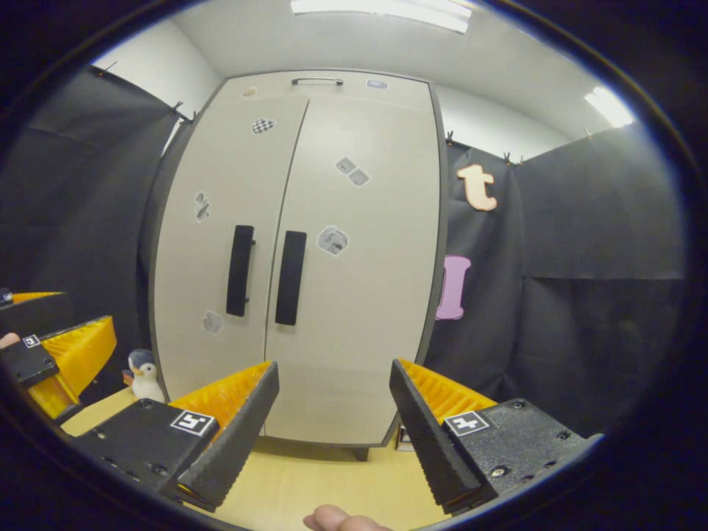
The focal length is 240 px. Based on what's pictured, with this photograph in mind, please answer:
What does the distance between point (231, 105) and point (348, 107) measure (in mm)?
239

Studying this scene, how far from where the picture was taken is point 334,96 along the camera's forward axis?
0.329 meters

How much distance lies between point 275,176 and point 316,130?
0.115m

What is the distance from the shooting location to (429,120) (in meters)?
0.340

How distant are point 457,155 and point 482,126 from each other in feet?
1.306

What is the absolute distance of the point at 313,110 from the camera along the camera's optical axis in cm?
32.5

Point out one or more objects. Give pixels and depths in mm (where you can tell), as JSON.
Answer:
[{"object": "small penguin toy", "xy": [141, 375]}, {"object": "beige shoe cabinet", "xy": [352, 324], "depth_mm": 324}, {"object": "light wooden floor", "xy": [315, 483]}]

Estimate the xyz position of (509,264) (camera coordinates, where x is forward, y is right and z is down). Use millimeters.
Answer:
(991, 777, -12)

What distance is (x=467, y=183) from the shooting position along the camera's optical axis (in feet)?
3.332

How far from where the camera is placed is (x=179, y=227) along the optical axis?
0.324 meters

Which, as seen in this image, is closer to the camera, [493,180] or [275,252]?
[275,252]

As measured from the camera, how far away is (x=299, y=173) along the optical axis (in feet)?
1.060

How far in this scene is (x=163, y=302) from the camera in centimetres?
32.6

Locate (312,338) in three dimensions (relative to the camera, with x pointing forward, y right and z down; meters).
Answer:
(0.327, -0.060, 0.121)

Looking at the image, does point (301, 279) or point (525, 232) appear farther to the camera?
point (525, 232)

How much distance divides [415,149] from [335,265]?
0.252m

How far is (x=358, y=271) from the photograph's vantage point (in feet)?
1.062
